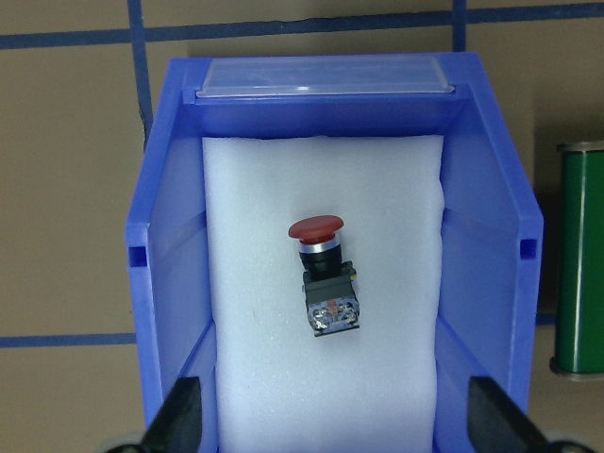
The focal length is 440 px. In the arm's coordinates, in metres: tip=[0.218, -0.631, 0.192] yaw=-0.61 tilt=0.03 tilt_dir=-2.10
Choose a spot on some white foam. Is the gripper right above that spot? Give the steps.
White foam: pixel (353, 391)
Spot straight below the gripper: (323, 284)
Gap right in the image ≈ 0.023 m
Gap up in the image ≈ -0.096 m
Image right, in the arm's axes = (cos(yaw), sin(yaw)) = (cos(-0.61), sin(-0.61)) = (0.820, -0.573)
Image up, in the arm's axes = (-sin(yaw), cos(yaw)) = (0.573, 0.820)
Move = gap right × image right + gap up × image up = 0.023 × (0.820, -0.573) + (-0.096) × (0.573, 0.820) = (-0.036, -0.092) m
Target = tip + move = (0.218, -0.631) + (-0.036, -0.092) = (0.182, -0.723) m
Length of the move = √((-0.036)² + (-0.092)²) = 0.099 m
Lined up (within 0.02 m)? 0.099 ≥ 0.02, so no
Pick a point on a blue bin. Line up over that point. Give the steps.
Blue bin: pixel (430, 93)
Spot straight below the gripper: (323, 284)
Gap right in the image ≈ 0.068 m
Gap up in the image ≈ 0.122 m
Image right, in the arm's axes = (cos(yaw), sin(yaw)) = (cos(-0.61), sin(-0.61)) = (0.820, -0.573)
Image up, in the arm's axes = (-sin(yaw), cos(yaw)) = (0.573, 0.820)
Move = gap right × image right + gap up × image up = 0.068 × (0.820, -0.573) + 0.122 × (0.573, 0.820) = (0.126, 0.061) m
Target = tip + move = (0.218, -0.631) + (0.126, 0.061) = (0.344, -0.570) m
Length of the move = √(0.126² + 0.061²) = 0.140 m
Lined up before the move (within 0.02 m)? 0.140 ≥ 0.02, so no
